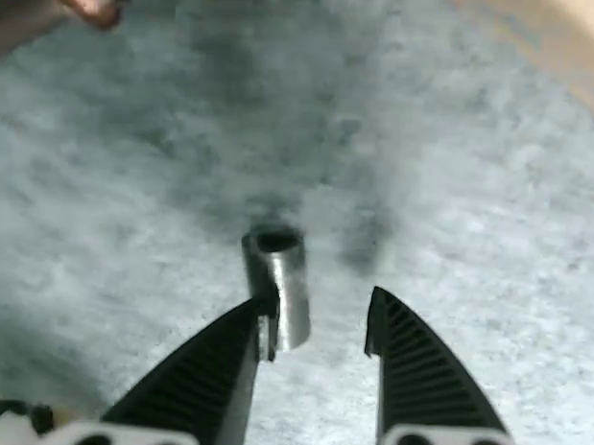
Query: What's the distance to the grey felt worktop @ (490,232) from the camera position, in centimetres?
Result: around 11.9 cm
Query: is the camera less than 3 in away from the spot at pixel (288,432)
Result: nope
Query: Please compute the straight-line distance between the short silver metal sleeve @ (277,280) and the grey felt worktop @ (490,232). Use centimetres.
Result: around 6.0 cm
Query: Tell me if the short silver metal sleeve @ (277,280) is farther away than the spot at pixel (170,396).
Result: yep
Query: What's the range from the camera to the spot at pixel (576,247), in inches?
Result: around 4.7 in
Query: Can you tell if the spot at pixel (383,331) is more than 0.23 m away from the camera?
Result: nope
